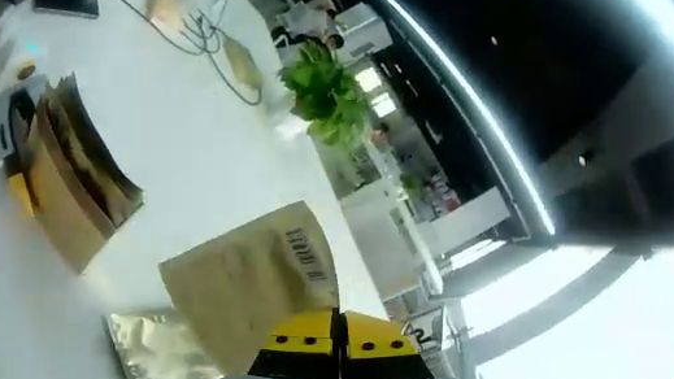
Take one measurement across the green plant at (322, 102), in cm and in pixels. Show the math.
True size ≈ 20.1 cm
Opposite edges: (304, 118), (353, 76)
Size in the image = √((353 - 304)² + (118 - 76)²) = 65 px
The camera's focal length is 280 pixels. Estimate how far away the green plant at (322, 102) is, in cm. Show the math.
Depth = focal length × true size / size in the image = 280 × 20.1 / 65 = 86.6 cm
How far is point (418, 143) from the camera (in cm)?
563.9
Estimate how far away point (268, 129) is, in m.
0.850
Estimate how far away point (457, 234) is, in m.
4.529
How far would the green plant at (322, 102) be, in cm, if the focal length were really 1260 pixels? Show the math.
Depth = focal length × true size / size in the image = 1260 × 20.1 / 65 = 389.6 cm
